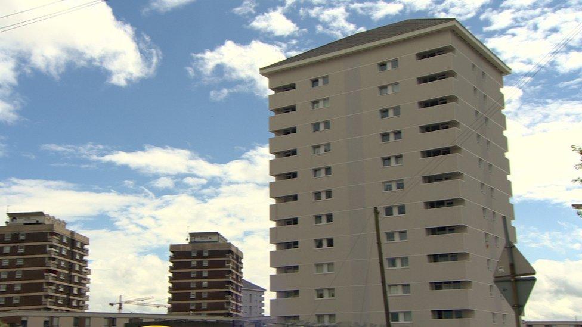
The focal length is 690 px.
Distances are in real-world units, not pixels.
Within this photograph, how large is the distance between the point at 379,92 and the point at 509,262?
65.0m

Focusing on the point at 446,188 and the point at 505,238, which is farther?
the point at 446,188

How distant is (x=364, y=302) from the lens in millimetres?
73375

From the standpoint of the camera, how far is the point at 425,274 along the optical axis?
6956 centimetres

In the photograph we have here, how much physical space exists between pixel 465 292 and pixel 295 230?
68.9ft

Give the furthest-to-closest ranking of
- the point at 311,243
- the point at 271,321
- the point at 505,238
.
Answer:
the point at 311,243 → the point at 271,321 → the point at 505,238

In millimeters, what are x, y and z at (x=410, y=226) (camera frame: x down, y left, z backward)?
(6517, -12444, -71438)

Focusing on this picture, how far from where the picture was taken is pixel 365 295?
7350 cm

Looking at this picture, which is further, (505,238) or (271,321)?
(271,321)

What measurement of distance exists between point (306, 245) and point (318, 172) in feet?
28.1

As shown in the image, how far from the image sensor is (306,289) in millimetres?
77188

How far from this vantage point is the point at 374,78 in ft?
254

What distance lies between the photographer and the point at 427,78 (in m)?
74.8

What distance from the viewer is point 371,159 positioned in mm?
75375

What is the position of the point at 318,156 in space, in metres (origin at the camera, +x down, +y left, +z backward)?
(-0.76, -3.21, -79.56)

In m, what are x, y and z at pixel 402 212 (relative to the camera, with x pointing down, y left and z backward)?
(5.23, -11.76, -72.56)

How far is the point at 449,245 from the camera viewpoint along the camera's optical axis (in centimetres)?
6894

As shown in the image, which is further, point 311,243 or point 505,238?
point 311,243

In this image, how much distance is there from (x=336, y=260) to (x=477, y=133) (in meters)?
21.2

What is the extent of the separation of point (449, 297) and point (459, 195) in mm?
10304

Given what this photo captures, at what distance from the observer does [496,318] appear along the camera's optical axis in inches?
2857

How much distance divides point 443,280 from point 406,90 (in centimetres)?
2074

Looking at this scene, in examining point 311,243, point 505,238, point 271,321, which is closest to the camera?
point 505,238
